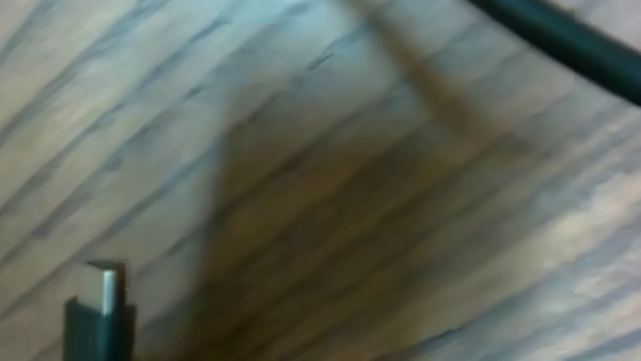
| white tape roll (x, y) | not in frame |
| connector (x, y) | 97,345 |
